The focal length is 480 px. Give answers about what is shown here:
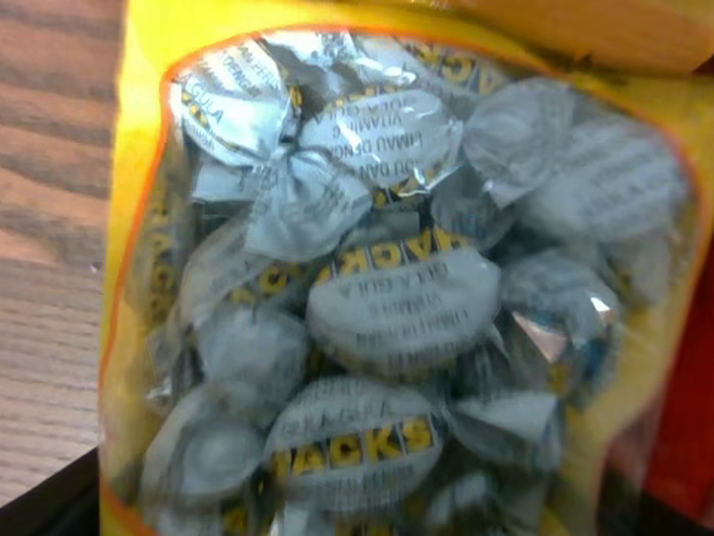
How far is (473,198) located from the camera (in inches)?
2.88

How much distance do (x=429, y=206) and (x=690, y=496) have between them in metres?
0.068

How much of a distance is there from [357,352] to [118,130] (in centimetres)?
6.6

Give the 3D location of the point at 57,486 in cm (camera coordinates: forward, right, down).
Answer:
(6.2, -4.0, 2.9)

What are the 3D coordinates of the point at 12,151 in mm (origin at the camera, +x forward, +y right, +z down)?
(101, -75, -25)

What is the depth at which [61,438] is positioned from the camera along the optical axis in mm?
110

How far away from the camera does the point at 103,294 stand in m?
0.105

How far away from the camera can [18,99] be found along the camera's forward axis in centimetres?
9.9

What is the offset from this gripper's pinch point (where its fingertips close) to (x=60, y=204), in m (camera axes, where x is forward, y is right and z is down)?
(0.007, -0.060, -0.048)

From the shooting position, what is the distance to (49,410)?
0.109 metres

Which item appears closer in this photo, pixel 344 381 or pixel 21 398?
pixel 344 381

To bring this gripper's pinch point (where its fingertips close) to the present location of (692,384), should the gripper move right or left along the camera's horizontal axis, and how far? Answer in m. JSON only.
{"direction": "right", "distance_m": 0.062}

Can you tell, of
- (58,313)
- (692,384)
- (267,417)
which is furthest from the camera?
(58,313)

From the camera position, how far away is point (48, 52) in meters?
0.098

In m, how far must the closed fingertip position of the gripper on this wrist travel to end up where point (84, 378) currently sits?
0.060

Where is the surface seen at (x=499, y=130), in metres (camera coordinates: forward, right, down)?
(0.076, 0.022, -0.021)

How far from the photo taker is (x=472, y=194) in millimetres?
73

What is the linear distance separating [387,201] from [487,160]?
0.057 feet

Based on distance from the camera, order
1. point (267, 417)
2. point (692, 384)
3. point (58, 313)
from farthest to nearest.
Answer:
point (58, 313) > point (692, 384) > point (267, 417)

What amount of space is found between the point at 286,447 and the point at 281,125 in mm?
47

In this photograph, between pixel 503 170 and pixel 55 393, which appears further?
pixel 55 393

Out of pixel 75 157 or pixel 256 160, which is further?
pixel 75 157

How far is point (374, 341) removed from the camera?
64 mm

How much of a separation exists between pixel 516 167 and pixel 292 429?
0.166 ft

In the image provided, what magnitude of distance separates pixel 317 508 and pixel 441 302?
0.031m

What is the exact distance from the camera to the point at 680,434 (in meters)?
0.085
